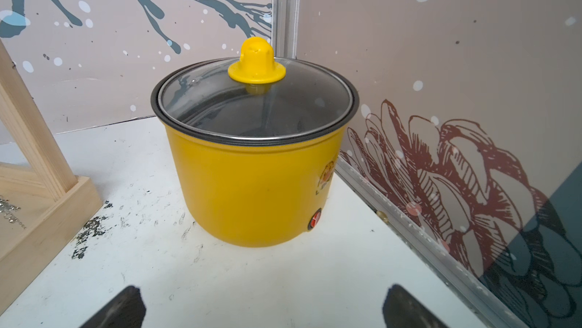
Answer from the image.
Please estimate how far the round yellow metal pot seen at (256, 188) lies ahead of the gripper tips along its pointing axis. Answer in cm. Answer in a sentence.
I'd say 8.8 cm.
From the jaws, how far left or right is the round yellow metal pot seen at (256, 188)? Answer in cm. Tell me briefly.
Something like 0.6 cm to the left.
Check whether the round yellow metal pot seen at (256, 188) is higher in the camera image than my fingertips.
Yes.
